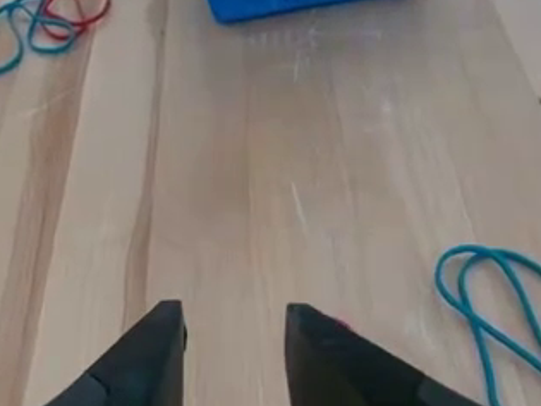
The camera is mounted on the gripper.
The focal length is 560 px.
- depth of the point at 337,62 relative to the point at 433,221, how much more
Round it. Tell me briefly.
- Depth-wise, the point at 337,62 exceeds the point at 433,221 by 6 centimetres.
- How far into the scene is the point at 481,164, counting from the camera? Round it. Tell me briefly.
- The distance from the camera to the point at 481,164 is 27 centimetres.
- What distance separates the point at 176,282 from the camera? Round it. Tell me briefly.
- The distance from the camera to the point at 176,282 is 24 centimetres.
- From the camera, how far is the point at 502,18? Round it. Tell me briefly.
- The point at 502,18 has a depth from the camera of 33 centimetres.
